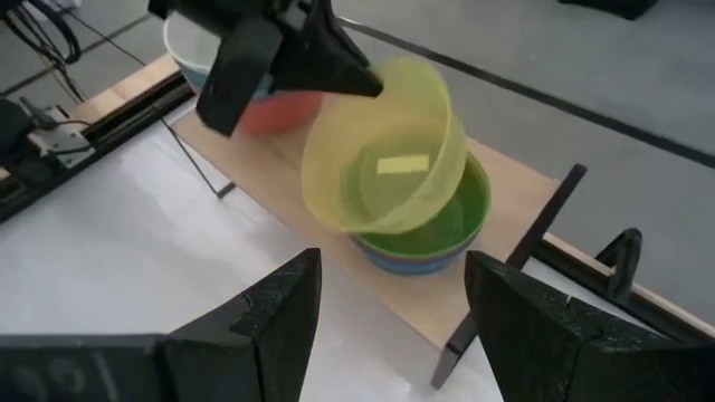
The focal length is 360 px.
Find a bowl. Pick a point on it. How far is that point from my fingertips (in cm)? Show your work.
Where the fingertips would meet: pixel (397, 262), depth ~ 10.9 cm
Bowl: pixel (418, 251), depth ~ 27.6 cm
Forward = object depth - fingertip depth = 27.6 - 10.9 = 16.7 cm
Right of the fingertips ~ 3.2 cm
Down from the fingertips ~ 2.0 cm
Straight-line distance = sqrt(forward**2 + right**2 + down**2) = sqrt(16.7**2 + 3.2**2 + 2.0**2) = 17.1 cm
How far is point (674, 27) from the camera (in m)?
1.905
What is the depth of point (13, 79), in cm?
206.1
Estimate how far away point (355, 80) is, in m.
0.256
